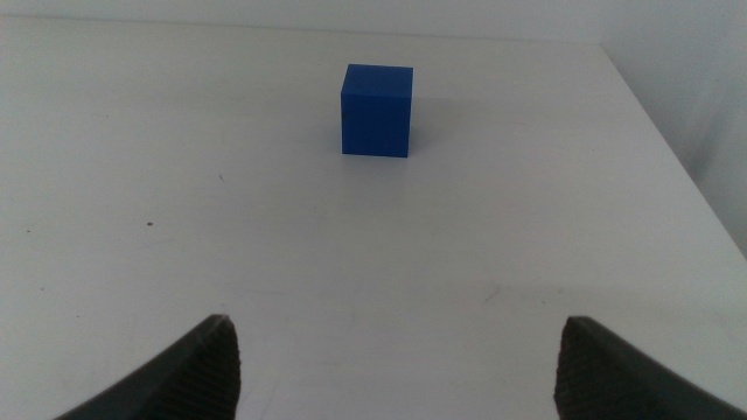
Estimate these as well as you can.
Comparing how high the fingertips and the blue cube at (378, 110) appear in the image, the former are lower.
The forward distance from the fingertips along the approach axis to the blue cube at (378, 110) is 29 centimeters.
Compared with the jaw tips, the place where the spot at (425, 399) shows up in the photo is lower.
